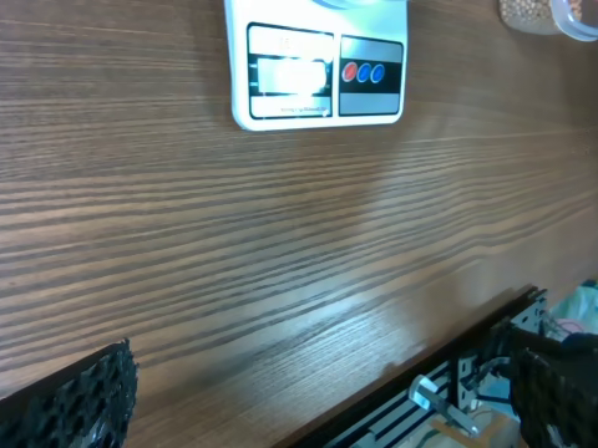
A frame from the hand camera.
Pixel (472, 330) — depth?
47.3 cm.
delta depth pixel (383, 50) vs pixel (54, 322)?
8.3 cm.
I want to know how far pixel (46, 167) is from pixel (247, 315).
14.9 cm.
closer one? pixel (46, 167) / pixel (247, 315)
Pixel (46, 167).
